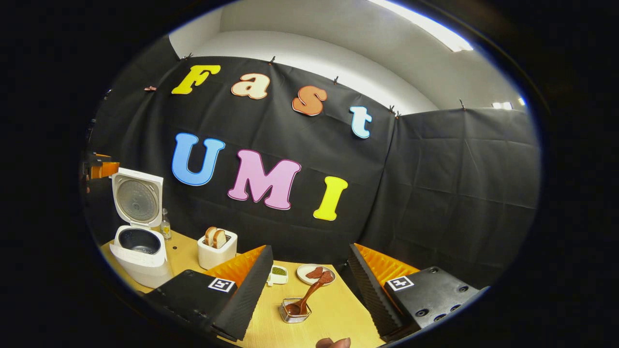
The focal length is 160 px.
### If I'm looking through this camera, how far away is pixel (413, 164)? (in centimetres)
about 85.6cm

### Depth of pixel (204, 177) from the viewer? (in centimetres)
about 71.4cm

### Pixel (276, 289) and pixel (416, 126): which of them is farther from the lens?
pixel (416, 126)

